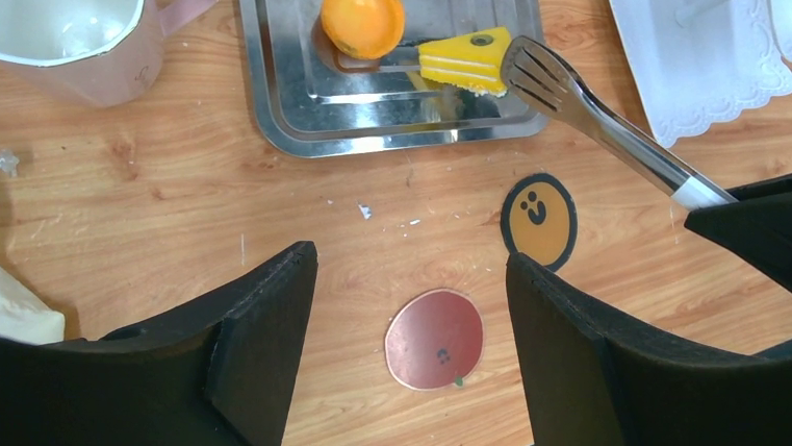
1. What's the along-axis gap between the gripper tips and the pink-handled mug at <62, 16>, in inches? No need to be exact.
The forward distance from the fingertips along the tool axis to the pink-handled mug at <62, 16> is 7in.
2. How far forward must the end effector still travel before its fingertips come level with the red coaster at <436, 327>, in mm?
The forward offset of the red coaster at <436, 327> from the gripper's fingertips along the tool axis is 76mm.
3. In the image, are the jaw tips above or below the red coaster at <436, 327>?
In the image, the jaw tips are above the red coaster at <436, 327>.
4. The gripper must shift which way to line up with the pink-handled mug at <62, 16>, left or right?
In this image, the pink-handled mug at <62, 16> sits on the gripper's left.
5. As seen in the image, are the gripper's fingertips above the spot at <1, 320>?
Yes.
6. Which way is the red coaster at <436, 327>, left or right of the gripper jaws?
Aligning the TCP with the red coaster at <436, 327> requires a shift to the right.
